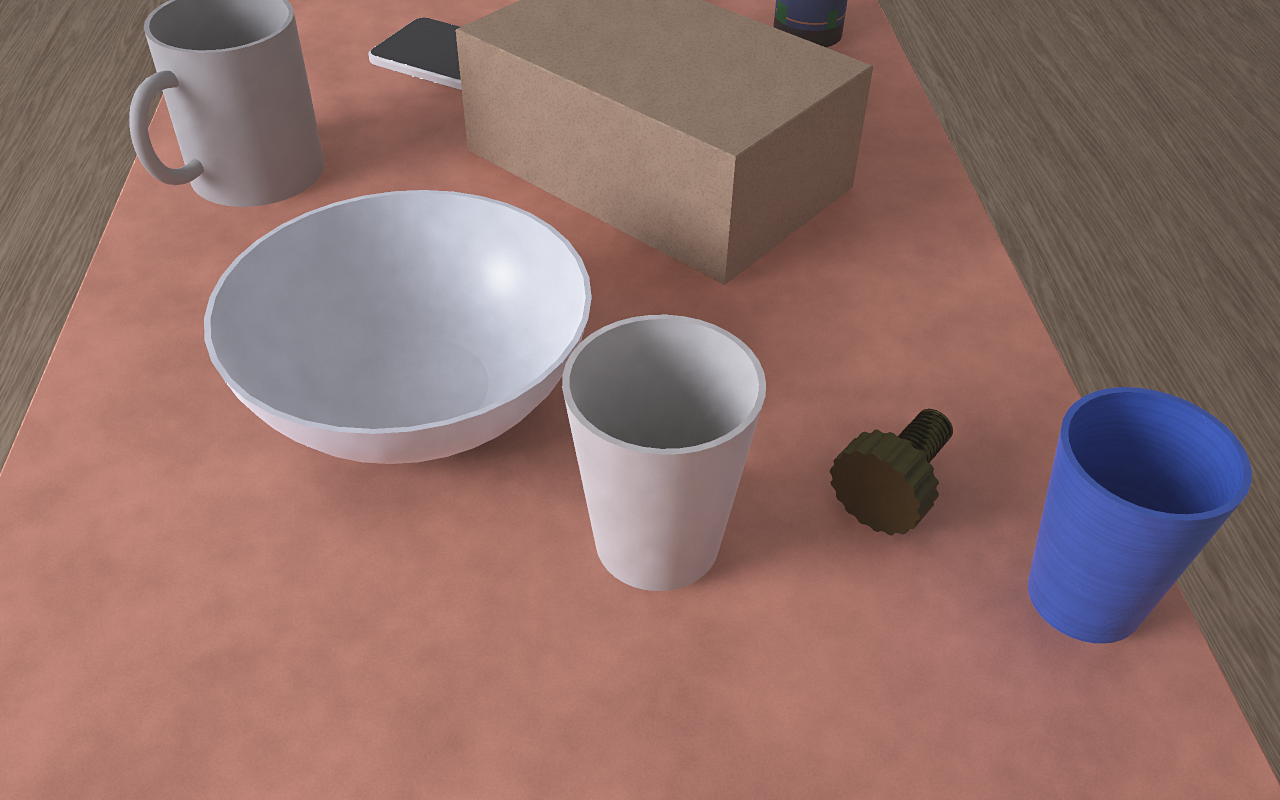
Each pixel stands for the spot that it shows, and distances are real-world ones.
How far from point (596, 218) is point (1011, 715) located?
1.297ft

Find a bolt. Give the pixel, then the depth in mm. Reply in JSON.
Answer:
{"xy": [892, 473], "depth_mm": 516}

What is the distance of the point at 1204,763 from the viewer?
0.46 metres

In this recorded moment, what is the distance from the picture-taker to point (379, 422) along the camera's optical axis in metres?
0.59

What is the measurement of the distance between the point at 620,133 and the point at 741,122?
7.3cm

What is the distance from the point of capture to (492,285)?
2.093ft

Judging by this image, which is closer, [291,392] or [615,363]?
[615,363]

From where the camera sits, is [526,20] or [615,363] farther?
[526,20]

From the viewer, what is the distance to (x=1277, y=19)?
9.171 feet

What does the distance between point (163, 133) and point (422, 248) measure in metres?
0.27

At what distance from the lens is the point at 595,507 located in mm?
492

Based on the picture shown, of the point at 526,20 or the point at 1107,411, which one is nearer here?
the point at 1107,411

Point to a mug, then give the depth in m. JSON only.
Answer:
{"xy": [231, 100], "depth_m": 0.679}

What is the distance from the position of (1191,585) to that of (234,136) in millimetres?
1383

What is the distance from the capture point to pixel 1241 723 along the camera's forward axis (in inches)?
18.74

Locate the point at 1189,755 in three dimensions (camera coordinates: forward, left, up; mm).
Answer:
(465, -223, -144)

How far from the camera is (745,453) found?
471 millimetres

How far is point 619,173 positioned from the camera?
2.258 ft

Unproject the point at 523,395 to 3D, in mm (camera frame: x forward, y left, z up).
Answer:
(520, 53, 2)
